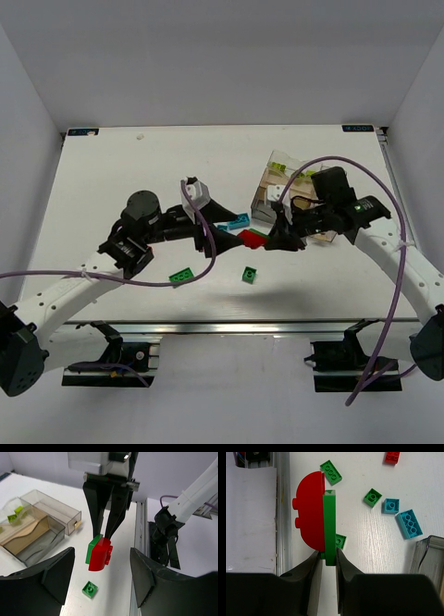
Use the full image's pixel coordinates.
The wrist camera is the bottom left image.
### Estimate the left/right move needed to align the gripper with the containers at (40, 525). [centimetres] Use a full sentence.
Centering the tool tip on the containers at (40, 525) calls for a sideways translation of 21 cm left.

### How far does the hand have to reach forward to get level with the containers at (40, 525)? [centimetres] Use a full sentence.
The approach-axis offset between the TCP and the containers at (40, 525) is 22 cm.

